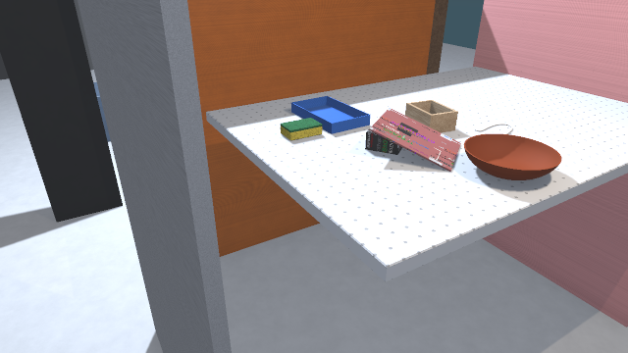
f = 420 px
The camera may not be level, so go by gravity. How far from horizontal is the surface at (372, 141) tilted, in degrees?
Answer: 90 degrees
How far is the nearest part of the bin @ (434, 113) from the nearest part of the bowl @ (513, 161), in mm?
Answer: 136 millimetres
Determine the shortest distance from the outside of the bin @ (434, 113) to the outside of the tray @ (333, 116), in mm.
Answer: 102 millimetres
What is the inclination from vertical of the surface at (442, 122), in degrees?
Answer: 0 degrees
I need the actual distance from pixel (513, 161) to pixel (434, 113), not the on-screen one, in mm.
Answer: 288 millimetres
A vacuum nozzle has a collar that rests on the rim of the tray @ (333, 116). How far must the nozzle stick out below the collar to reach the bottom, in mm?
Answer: 27 millimetres
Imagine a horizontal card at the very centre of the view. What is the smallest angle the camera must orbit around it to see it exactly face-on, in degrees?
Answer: 63 degrees
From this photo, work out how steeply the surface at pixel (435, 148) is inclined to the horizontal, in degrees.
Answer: 20 degrees
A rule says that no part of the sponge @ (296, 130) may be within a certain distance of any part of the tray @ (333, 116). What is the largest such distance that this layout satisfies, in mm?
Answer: 17 millimetres
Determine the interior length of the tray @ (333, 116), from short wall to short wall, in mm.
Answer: 197 millimetres
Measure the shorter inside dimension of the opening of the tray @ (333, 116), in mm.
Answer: 118 millimetres
